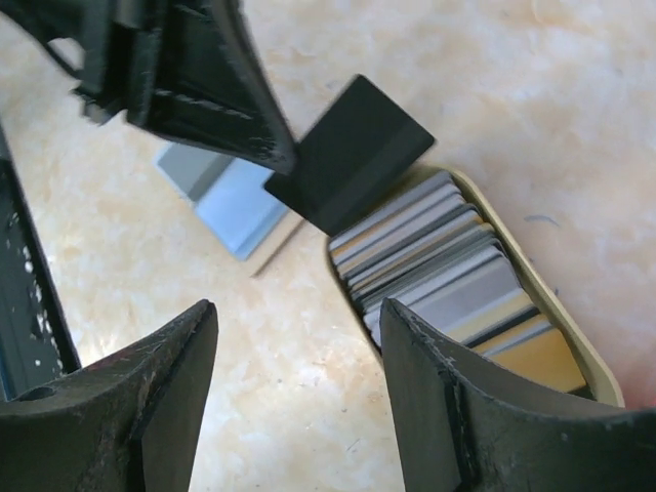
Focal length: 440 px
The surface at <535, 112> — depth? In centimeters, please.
30.1 centimetres.
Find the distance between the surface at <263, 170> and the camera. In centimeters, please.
34.5 centimetres.
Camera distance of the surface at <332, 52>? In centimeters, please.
36.2 centimetres.
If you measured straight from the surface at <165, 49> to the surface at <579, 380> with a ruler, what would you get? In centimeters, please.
26.5 centimetres.
